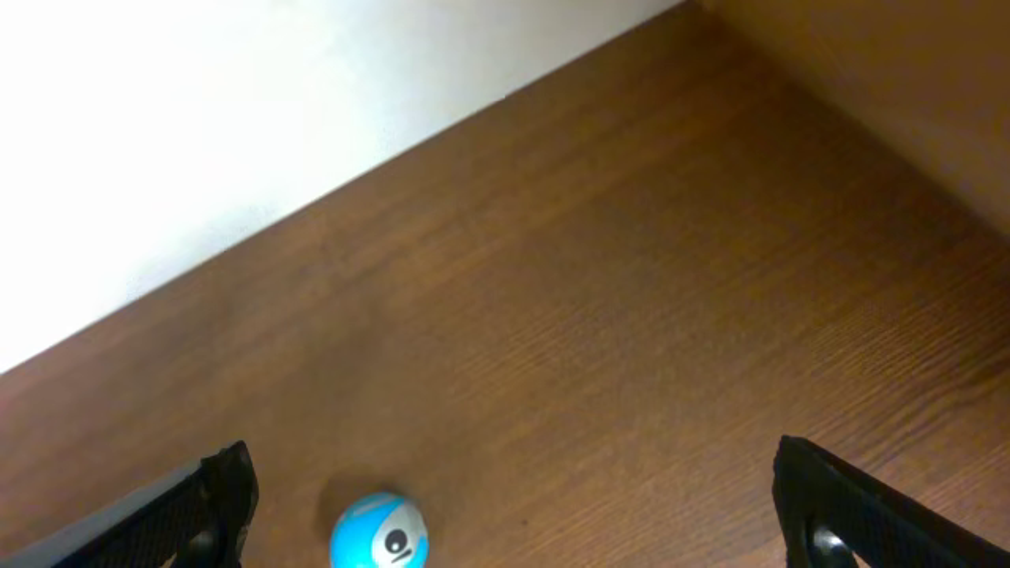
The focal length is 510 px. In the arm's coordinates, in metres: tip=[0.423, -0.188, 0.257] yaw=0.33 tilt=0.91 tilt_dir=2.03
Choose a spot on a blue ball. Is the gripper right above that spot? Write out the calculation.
Blue ball: at (379, 534)
Spot straight below the gripper: (564, 520)
Error right in the image: about -0.103 m
Error up in the image: about -0.009 m
Image right, in the arm's axes = (cos(yaw), sin(yaw)) = (cos(0.33), sin(0.33)) = (0.946, 0.324)
Image up, in the arm's axes = (-sin(yaw), cos(yaw)) = (-0.324, 0.946)
Move = error right * image right + error up * image up = -0.103 * (0.946, 0.324) + (-0.009) * (-0.324, 0.946) = (-0.095, -0.042) m
Goal = tip + move = (0.423, -0.188) + (-0.095, -0.042) = (0.328, -0.230) m
Length of the move = sqrt((-0.095)^2 + (-0.042)^2) = 0.104 m
Lined up (within 0.02 m)? 0.104 >= 0.02, so no
